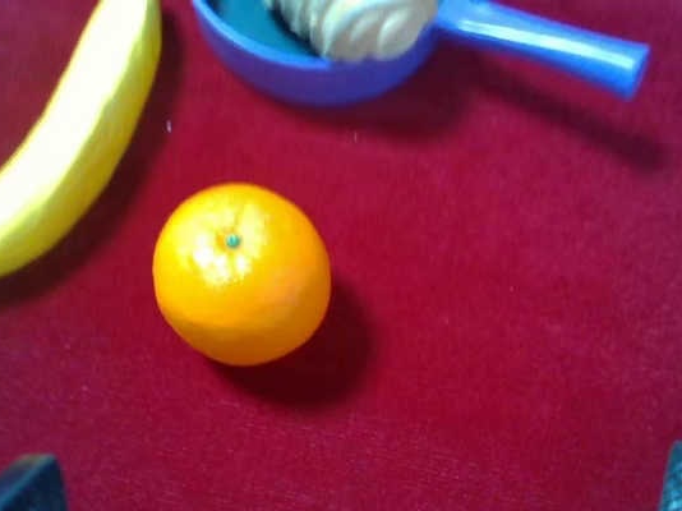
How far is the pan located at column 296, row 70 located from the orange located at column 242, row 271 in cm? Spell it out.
twelve centimetres

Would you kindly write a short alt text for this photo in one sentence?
A banana, an orange and a blue toy pan holding a pale ridged object rest on a red cloth.

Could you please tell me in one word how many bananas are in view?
One

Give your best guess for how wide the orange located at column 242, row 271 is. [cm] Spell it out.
eight centimetres

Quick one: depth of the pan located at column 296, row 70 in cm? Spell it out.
thirty-eight centimetres

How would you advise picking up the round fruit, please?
Grip its sides gently, without squeezing.

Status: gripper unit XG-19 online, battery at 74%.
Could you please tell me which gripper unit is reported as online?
The gripper unit reported as online is XG-19.

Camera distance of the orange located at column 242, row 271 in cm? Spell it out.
thirty-one centimetres

